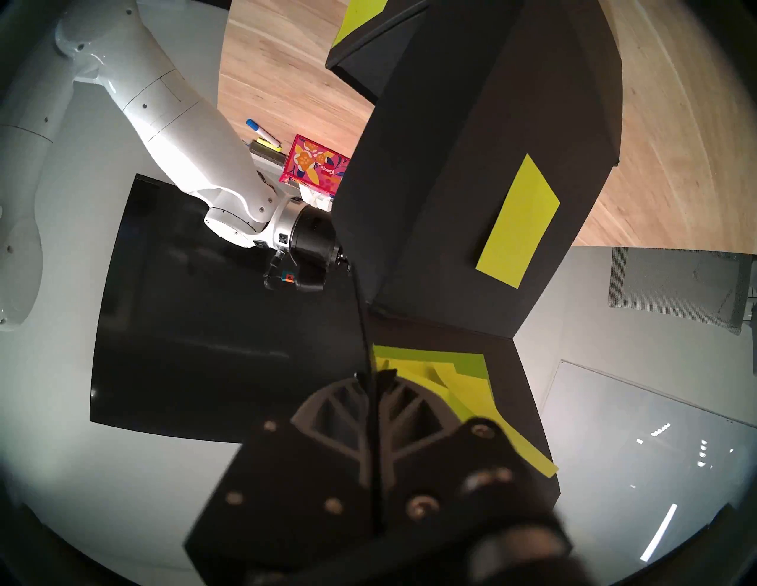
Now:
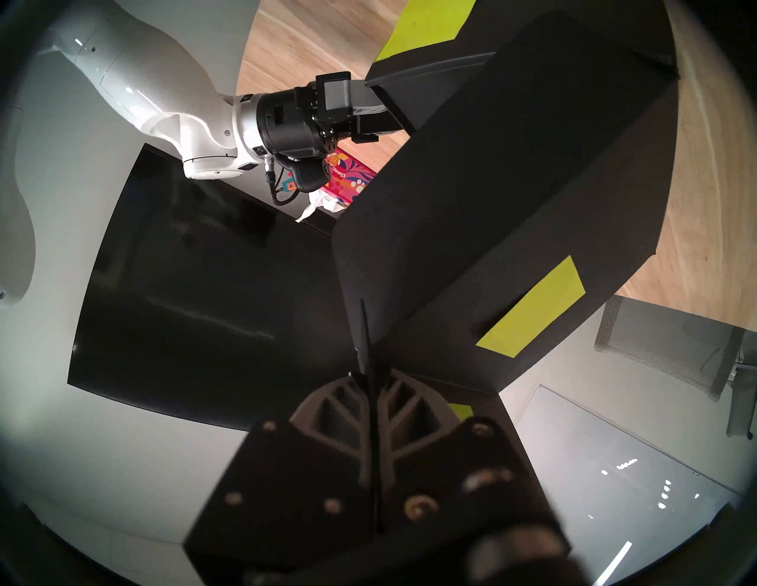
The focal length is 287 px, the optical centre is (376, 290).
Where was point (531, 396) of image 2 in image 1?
[554, 374]
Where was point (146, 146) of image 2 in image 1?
[138, 176]
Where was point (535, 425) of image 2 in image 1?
[564, 401]
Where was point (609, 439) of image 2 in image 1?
[639, 402]
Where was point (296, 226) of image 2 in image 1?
hidden
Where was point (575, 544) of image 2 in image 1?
[622, 513]
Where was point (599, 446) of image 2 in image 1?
[630, 411]
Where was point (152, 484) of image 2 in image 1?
[188, 513]
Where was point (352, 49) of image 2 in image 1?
[321, 40]
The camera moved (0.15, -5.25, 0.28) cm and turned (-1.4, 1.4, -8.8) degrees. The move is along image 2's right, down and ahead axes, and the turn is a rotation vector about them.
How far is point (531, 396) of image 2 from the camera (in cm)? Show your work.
In image 1: (554, 374)
Lens distortion: too large to triangulate
Estimated depth ≈ 250.2 cm
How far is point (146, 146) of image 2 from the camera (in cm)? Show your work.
In image 1: (138, 176)
Lens distortion: too large to triangulate
Estimated depth ≈ 82.8 cm
